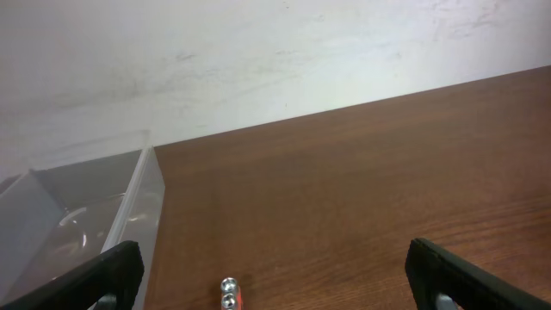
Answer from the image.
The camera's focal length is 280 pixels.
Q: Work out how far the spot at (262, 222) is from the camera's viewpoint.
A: ~36.1 cm.
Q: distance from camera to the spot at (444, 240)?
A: ~29.7 cm.
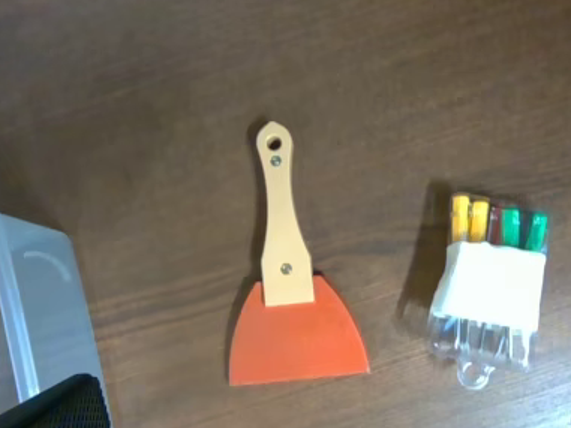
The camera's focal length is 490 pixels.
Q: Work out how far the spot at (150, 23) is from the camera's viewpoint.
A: ~39.4 cm.
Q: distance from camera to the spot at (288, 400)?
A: ~34.0 cm.
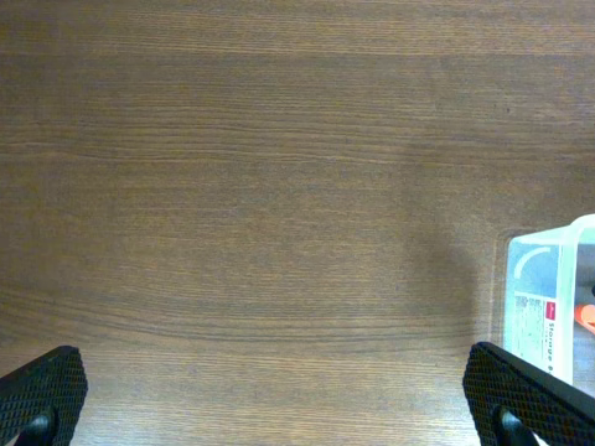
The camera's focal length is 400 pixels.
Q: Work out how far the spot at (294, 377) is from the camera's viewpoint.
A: ~35.8 cm.
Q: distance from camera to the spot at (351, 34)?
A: ~38.6 cm.
